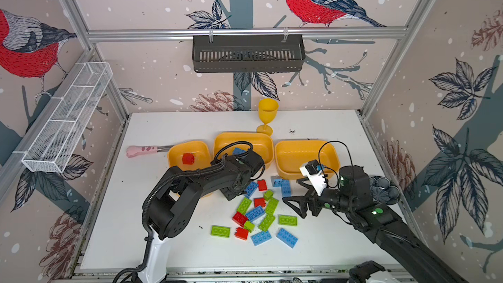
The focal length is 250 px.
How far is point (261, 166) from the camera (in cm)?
82.3
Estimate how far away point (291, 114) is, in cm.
124.2
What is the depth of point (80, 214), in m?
0.930
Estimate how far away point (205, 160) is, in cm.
105.9
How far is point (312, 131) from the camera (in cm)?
118.5
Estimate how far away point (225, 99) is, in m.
1.244
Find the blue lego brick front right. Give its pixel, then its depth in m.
(288, 239), 0.837 m
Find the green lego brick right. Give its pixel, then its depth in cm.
(288, 220), 89.0 cm
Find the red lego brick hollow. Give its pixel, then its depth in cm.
(240, 219), 88.4 cm
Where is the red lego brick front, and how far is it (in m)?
(242, 233), 0.865 m
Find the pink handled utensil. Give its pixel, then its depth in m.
(132, 150), 1.069 m
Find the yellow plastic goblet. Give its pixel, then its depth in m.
(267, 108), 1.070 m
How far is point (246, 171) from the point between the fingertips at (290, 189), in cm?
16.6
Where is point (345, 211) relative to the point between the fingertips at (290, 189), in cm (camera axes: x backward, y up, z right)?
12.9, -2.7, 11.1
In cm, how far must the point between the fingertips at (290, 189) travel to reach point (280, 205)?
17.6
